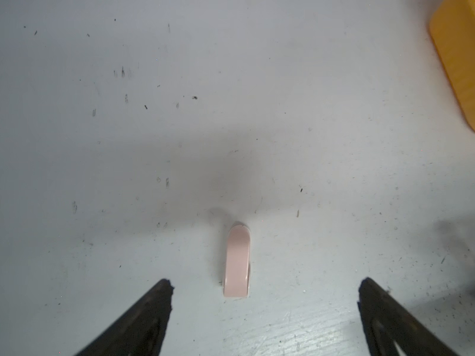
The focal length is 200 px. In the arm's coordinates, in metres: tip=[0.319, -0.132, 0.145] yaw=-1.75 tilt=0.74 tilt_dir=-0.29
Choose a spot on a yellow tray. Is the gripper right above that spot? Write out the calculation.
Yellow tray: at (470, 31)
Spot straight below the gripper: (251, 260)
Offset right in the image ≈ 0.286 m
Offset up in the image ≈ 0.264 m
Image right, in the arm's axes = (cos(yaw), sin(yaw)) = (cos(-1.75), sin(-1.75)) = (-0.178, -0.984)
Image up, in the arm's axes = (-sin(yaw), cos(yaw)) = (0.984, -0.178)
Move = offset right × image right + offset up × image up = 0.286 × (-0.178, -0.984) + 0.264 × (0.984, -0.178) = (0.209, -0.328) m
New position = tip + move = (0.319, -0.132) + (0.209, -0.328) = (0.528, -0.460) m
Distance to move = √(0.209² + (-0.328)²) = 0.389 m
Lined up (within 0.02 m)? 0.389 ≥ 0.02, so no
